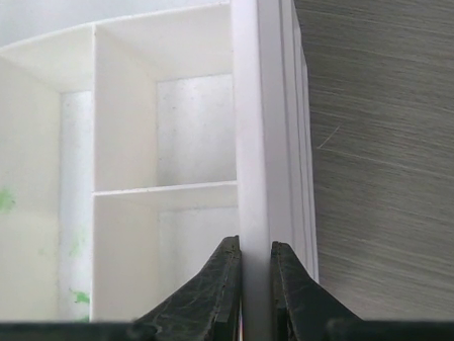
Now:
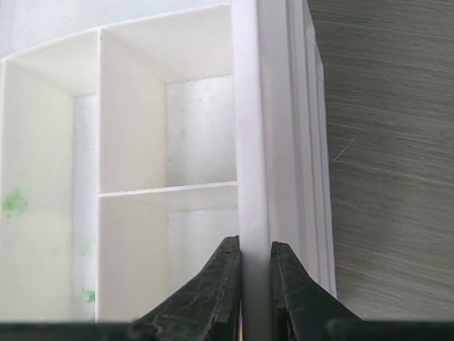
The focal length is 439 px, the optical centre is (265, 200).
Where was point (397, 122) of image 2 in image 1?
[381, 112]
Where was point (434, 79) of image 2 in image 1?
[417, 70]
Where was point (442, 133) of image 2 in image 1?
[424, 122]
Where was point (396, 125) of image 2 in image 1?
[380, 115]
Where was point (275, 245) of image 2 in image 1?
on the gripper
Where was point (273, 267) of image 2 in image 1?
on the gripper
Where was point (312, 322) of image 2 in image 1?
on the gripper
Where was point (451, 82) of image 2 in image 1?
[433, 73]
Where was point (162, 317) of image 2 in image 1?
on the gripper
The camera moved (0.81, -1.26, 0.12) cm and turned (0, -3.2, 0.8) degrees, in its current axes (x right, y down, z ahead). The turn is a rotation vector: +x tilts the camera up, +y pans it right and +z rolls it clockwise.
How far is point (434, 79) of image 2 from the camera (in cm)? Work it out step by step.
Match in image 1: (417, 70)
Lens distortion: small
Without the rotation = (417, 70) rotated by (0, 3.2, -0.8) degrees = (443, 65)
Shift in y = 65 - 79 = -14 px
Pixels from centre = 65 - 200 = -135 px
Depth = (focal length * move down - pixels from centre * move ahead) / shift = (439 * (-1.26) - (-135) * 0.12) / (-14) = (-553.14 - (-16.2)) / (-14) = -536.94 / (-14) = 38.4 cm
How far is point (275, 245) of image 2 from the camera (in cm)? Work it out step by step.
Match in image 1: it moves with the camera, so can't triangulate
Depth ≈ 13.1 cm
